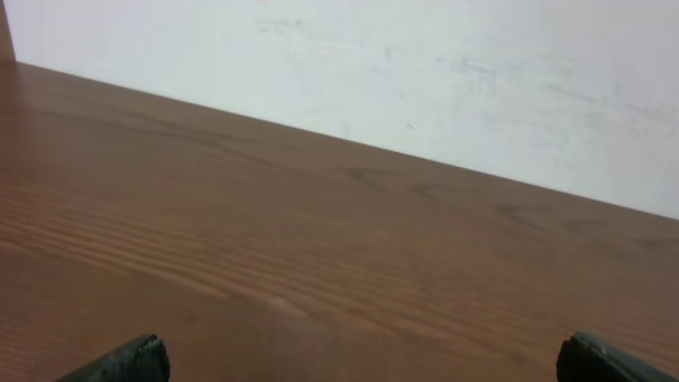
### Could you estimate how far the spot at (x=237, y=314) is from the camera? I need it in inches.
Approximately 12.2 inches

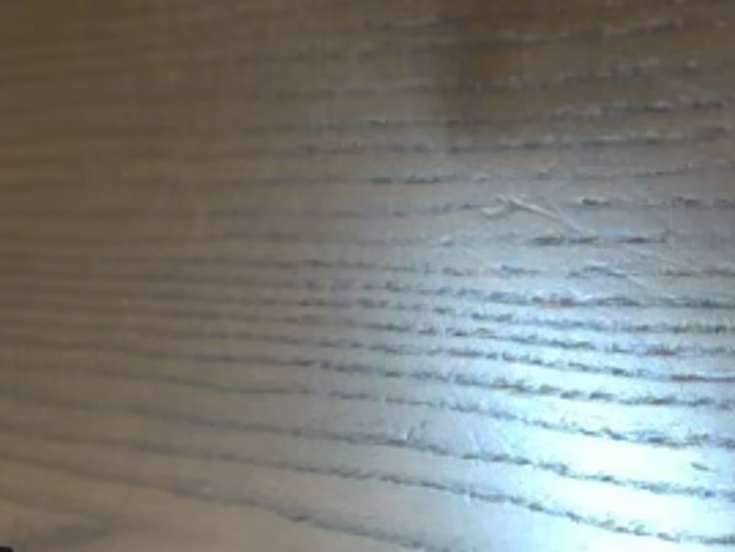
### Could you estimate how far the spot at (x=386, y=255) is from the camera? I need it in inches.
Approximately 6.4 inches

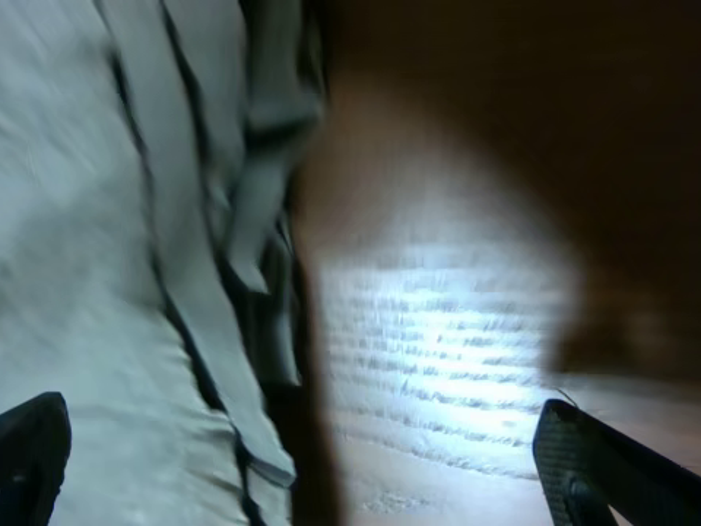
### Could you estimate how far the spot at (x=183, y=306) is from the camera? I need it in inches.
Approximately 5.4 inches

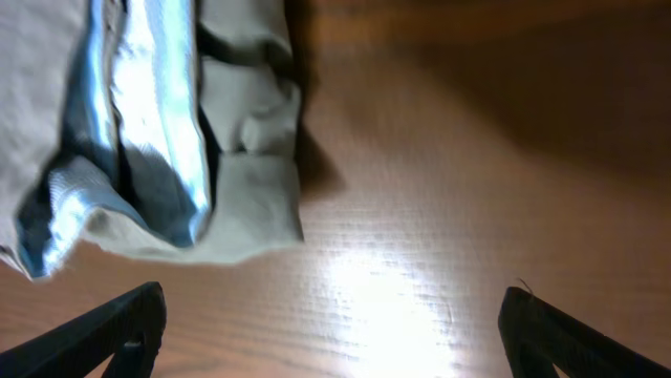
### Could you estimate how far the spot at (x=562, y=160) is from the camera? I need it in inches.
Approximately 5.7 inches

